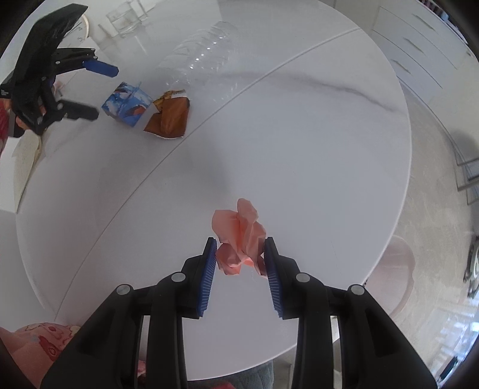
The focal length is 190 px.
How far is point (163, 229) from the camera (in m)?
0.178
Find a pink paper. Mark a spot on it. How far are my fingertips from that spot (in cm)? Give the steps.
Where the fingertips would meet: pixel (240, 248), depth: about 12.9 cm
Pink paper: pixel (242, 235), depth: about 11.5 cm
Forward = object depth - fingertip depth = 11.5 - 12.9 = -1.4 cm
Right of the fingertips: about 0.1 cm
Down from the fingertips: about -1.3 cm
Total distance = sqrt(forward^2 + right^2 + down^2) = sqrt((-1.4)^2 + 0.1^2 + (-1.3)^2) = 1.9 cm
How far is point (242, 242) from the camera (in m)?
0.113
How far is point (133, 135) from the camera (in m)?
0.209
